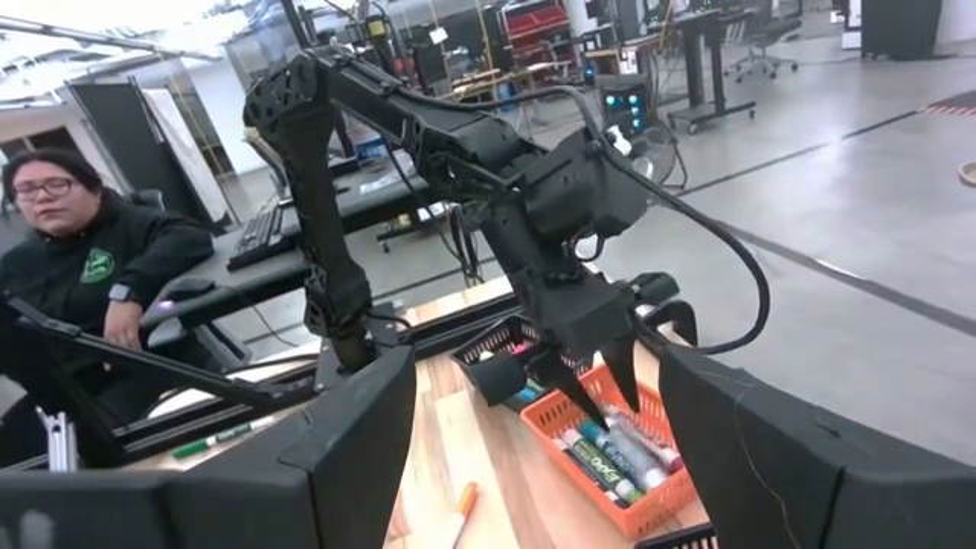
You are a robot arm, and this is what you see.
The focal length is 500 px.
(1) Which way should the end effector shift to line up with the orange basket at (554,414), left or right? Tell me briefly.
Solution: Right, no doubt.
(2) if the hand moves 10 cm straight ahead, does it still fall short of the orange basket at (554,414)
Yes or no?
Solution: yes
